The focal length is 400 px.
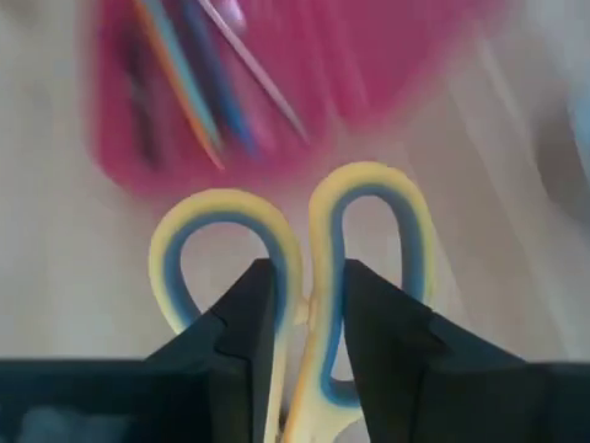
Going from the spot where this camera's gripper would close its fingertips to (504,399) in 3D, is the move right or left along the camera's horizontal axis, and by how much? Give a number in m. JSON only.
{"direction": "right", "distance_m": 0.019}

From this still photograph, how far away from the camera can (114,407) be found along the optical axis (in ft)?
0.115

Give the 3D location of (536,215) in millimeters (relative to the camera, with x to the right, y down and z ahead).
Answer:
(153, -4, 263)

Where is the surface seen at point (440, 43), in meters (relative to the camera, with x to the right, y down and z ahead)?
(0.109, -0.134, 0.307)

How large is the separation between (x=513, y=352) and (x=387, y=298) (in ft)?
0.618

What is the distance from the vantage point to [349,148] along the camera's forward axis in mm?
268

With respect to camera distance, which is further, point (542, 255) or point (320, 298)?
point (542, 255)

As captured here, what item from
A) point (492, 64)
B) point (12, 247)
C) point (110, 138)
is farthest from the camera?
point (492, 64)

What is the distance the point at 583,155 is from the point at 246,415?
0.839 ft

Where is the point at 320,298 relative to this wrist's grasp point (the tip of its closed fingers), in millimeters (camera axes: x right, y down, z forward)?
(3, 1, -11)

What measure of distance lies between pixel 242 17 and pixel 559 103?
9.41 inches

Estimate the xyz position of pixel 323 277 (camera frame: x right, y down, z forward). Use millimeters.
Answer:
(7, 14, 98)

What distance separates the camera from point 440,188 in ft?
0.864

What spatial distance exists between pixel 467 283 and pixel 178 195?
0.182m

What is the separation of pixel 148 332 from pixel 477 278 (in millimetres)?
193

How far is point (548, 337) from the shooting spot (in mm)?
235

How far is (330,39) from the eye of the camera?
0.983 feet

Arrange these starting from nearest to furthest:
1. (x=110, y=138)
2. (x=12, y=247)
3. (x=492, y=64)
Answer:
(x=12, y=247)
(x=110, y=138)
(x=492, y=64)

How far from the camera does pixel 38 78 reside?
266 millimetres

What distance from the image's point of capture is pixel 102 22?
288 millimetres

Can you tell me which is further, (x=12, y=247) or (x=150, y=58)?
(x=150, y=58)

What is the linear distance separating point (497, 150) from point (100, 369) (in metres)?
0.293

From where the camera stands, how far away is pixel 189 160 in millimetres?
252

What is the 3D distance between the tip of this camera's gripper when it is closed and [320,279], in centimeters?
1.2

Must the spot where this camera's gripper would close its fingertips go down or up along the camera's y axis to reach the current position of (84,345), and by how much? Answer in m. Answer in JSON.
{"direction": "down", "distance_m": 0.049}

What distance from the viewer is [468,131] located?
280mm
